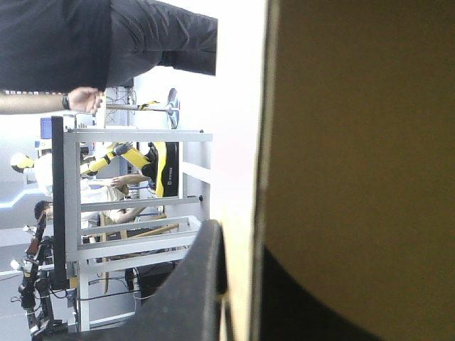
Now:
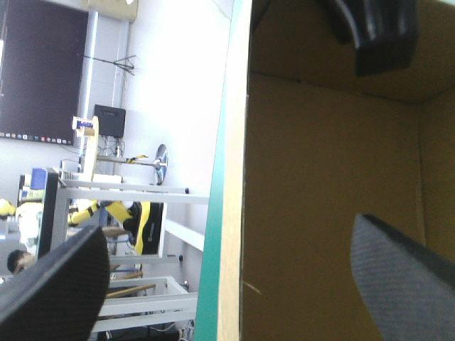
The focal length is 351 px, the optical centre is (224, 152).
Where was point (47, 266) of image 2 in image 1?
on the gripper
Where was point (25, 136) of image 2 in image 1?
[36, 93]
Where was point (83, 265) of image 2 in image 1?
on the gripper
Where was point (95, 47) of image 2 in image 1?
out of view
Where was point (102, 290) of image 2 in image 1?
on the gripper
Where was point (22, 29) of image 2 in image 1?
out of view
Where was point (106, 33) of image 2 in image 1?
out of view
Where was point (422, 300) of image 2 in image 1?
on the gripper
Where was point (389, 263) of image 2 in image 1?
on the gripper
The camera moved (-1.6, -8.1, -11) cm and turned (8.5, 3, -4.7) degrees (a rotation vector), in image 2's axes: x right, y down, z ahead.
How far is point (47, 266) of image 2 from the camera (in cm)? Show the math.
In image 1: it moves with the camera, so can't triangulate
Depth by eye ≈ 8.9 cm
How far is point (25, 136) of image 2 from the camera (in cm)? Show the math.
In image 1: (36, 93)
Lens distortion: small
Without the rotation = (36, 93) rotated by (-8.5, -3, 4.7) degrees = (19, 129)
Parallax in y = 129 - 136 = -7 px, too small to triangulate
Depth by eye ≈ 392.2 cm
